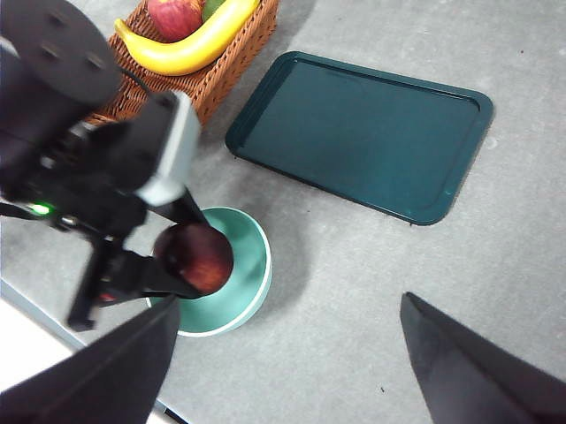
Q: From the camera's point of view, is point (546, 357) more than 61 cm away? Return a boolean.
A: false
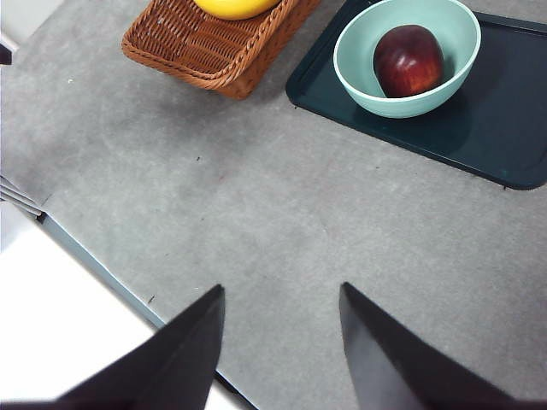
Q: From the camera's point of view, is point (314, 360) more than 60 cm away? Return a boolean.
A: false
